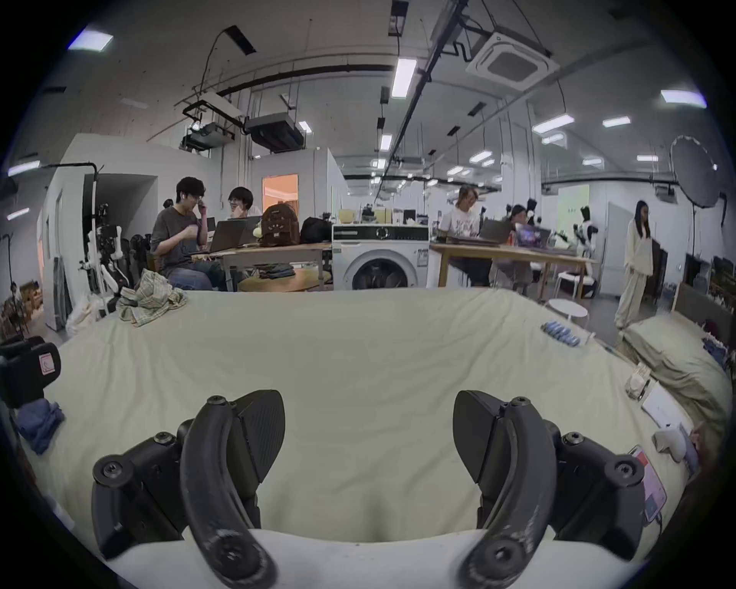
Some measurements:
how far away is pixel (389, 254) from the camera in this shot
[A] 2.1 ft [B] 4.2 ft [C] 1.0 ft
[B]
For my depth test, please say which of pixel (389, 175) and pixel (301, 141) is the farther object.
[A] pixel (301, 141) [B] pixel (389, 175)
[B]
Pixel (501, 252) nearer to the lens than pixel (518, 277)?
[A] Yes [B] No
[A]
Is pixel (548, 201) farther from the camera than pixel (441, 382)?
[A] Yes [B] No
[A]
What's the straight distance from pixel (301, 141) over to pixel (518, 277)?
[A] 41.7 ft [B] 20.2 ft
[B]
